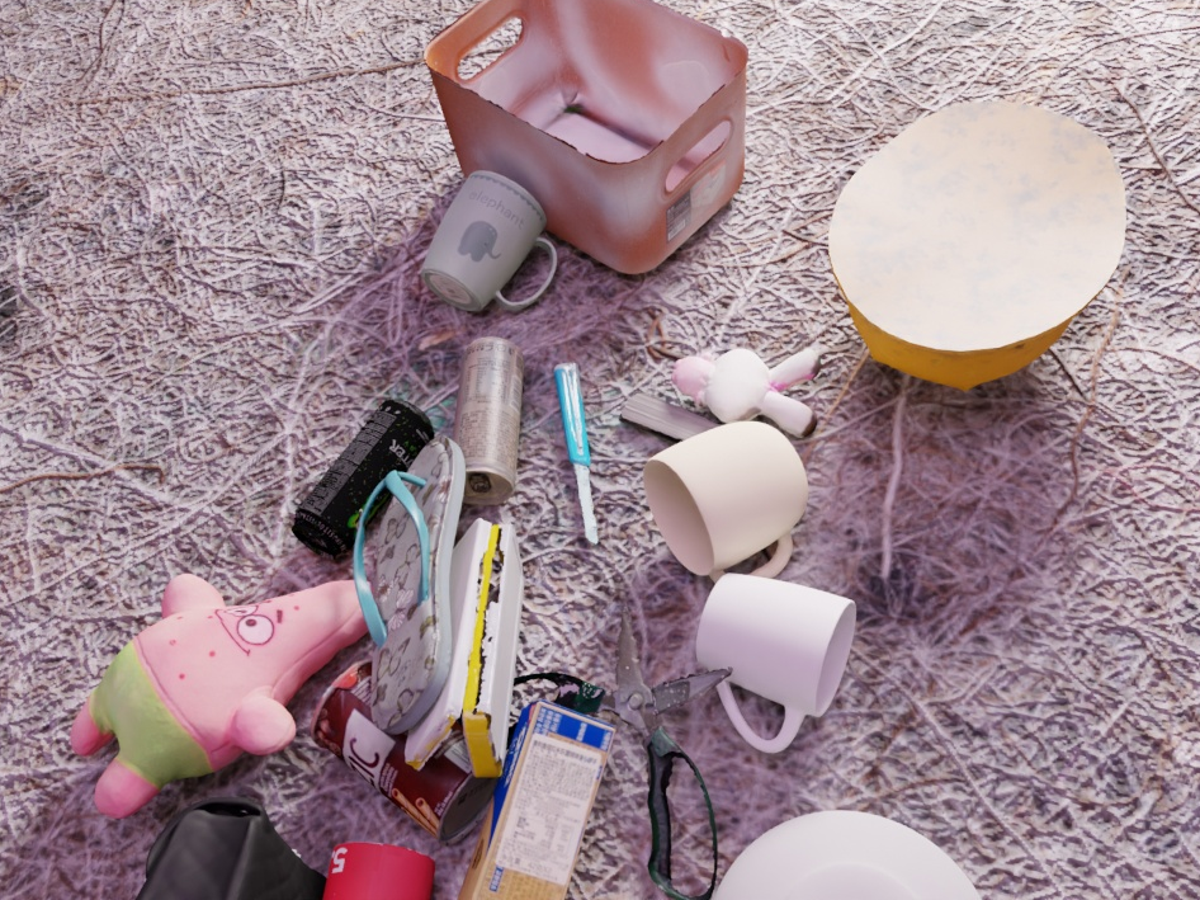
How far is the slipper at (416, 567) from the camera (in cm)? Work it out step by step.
Opposite edges: (426, 445), (405, 733)
Physical span parallel to the image plane ≈ 20.4 cm
Span in pixels = sqrt((426 - 405)^2 + (733 - 445)^2) = 289 px
Focal length ≈ 1160 px
Distance = focal length * physical span / span in pixels = 1160 * 20.4 / 289 = 81.9 cm
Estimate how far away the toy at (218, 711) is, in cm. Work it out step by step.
Opposite edges: (98, 810), (352, 584)
Physical span parallel to the image plane ≈ 24.2 cm
Span in pixels = sqrt((352 - 98)^2 + (810 - 584)^2) = 340 px
Distance = focal length * physical span / span in pixels = 1160 * 24.2 / 340 = 82.6 cm
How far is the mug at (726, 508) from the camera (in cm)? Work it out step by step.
Opposite edges: (658, 527), (800, 456)
Physical span parallel to the image plane ≈ 11.6 cm
Span in pixels = sqrt((800 - 658)^2 + (527 - 456)^2) = 159 px
Distance = focal length * physical span / span in pixels = 1160 * 11.6 / 159 = 84.6 cm
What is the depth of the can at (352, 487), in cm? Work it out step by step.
Opposite edges: (413, 405), (309, 548)
Physical span parallel to the image plane ≈ 14.2 cm
Span in pixels = sqrt((413 - 309)^2 + (548 - 405)^2) = 177 px
Distance = focal length * physical span / span in pixels = 1160 * 14.2 / 177 = 93.1 cm
